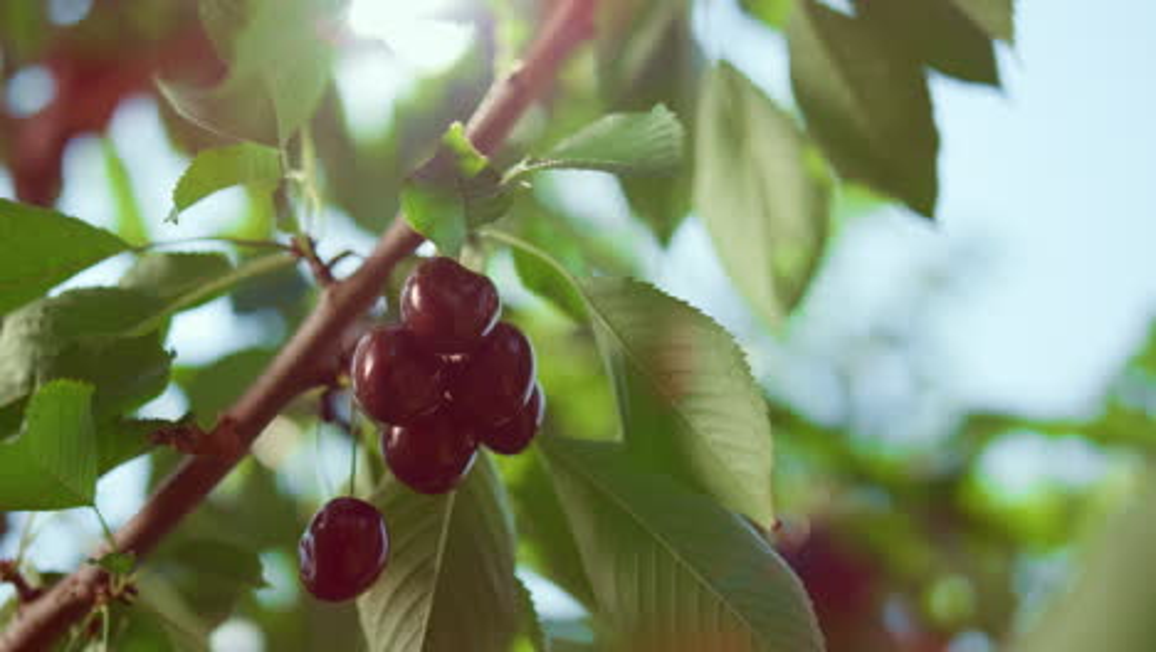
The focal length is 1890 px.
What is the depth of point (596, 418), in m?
0.747
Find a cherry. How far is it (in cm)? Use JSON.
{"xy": [495, 379], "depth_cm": 42.0}
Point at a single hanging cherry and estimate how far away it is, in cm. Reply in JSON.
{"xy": [344, 549], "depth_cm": 42.5}
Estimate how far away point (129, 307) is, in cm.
46.1
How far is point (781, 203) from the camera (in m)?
0.564
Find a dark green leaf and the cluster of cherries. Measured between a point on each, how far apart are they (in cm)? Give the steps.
Dark green leaf: pixel (757, 193), depth ≈ 56.0 cm
Cluster of cherries: pixel (428, 411), depth ≈ 43.0 cm
Difference in the image plane ≈ 10.5 cm
Depth difference = 56.0 - 43.0 = 13.0 cm
Distance = √(difference in the image plane² + depth difference²) = √(10.5² + 13.0²) = 16.7 cm
